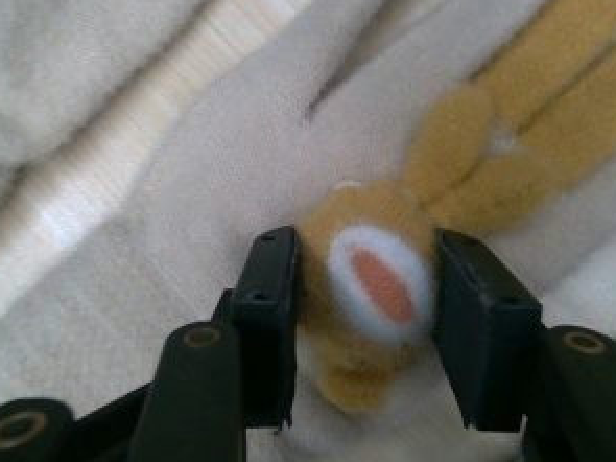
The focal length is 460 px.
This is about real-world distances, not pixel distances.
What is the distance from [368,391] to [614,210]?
0.082 m

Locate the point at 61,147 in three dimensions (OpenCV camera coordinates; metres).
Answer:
(-0.068, -0.023, 0.126)

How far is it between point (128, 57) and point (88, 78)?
12 mm

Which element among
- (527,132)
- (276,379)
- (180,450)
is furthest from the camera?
(527,132)

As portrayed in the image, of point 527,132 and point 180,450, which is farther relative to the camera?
point 527,132

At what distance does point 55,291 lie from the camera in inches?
4.85

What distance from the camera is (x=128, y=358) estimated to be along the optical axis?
0.398 feet

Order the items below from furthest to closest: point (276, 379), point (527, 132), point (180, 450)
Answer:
point (527, 132)
point (276, 379)
point (180, 450)

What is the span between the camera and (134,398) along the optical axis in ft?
0.215

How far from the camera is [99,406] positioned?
12.1 cm

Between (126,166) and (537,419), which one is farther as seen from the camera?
(126,166)

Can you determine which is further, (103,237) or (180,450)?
(103,237)

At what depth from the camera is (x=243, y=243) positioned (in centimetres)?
11.5

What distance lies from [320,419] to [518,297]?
6.5 centimetres

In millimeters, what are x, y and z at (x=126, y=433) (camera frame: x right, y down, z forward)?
(-25, 28, 64)

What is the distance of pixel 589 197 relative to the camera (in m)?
0.116

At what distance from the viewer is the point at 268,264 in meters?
0.081

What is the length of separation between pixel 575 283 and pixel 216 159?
0.325 ft

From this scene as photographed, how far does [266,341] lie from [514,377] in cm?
3.9

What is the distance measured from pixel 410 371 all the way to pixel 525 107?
0.071 metres

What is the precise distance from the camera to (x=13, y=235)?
0.413ft

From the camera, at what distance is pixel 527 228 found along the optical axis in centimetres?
11.3

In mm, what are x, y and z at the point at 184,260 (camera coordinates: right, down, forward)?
(-33, 8, 121)
